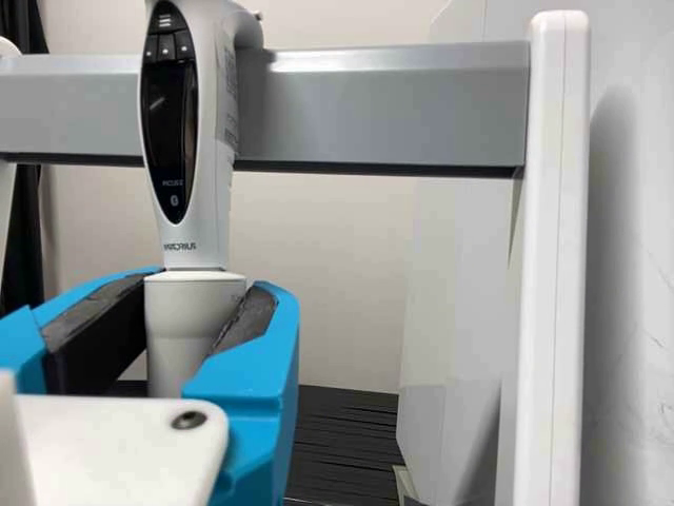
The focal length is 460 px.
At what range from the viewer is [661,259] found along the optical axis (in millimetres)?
157

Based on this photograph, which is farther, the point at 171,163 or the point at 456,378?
the point at 456,378

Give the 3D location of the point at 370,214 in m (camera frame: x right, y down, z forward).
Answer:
(0.052, -0.061, 0.703)

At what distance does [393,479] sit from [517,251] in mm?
428

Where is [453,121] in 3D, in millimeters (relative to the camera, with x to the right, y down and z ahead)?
(44, -50, 175)

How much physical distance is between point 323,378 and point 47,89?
24.25 inches

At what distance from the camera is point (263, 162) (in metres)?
0.194

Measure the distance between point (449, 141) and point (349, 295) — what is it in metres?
0.562

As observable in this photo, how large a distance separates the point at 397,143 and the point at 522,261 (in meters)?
0.064

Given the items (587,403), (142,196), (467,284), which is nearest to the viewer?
(587,403)

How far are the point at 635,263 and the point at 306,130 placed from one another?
0.133 m

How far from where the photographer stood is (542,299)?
0.155 metres

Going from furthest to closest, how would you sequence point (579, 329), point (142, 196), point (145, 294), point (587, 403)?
1. point (142, 196)
2. point (587, 403)
3. point (579, 329)
4. point (145, 294)

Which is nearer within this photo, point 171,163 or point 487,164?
point 171,163

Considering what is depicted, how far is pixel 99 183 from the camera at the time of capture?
2.566 ft

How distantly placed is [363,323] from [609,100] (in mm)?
569

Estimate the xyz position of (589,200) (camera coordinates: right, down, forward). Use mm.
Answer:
(107, -22, 196)

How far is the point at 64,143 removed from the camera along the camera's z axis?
211 millimetres

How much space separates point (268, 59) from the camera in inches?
7.35

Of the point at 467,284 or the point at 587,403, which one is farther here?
the point at 467,284

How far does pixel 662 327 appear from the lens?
15.6 cm

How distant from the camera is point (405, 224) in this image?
2.276 ft

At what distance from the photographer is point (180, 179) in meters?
0.120
